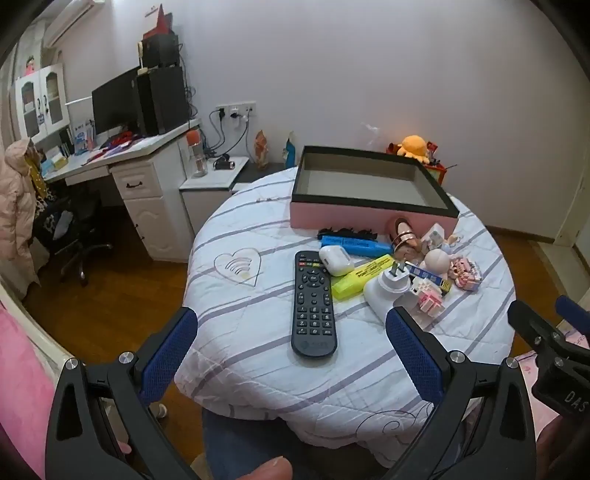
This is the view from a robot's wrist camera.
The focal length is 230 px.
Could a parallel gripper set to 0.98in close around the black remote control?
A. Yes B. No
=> B.
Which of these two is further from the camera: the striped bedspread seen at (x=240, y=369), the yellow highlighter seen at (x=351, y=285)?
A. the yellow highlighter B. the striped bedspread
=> A.
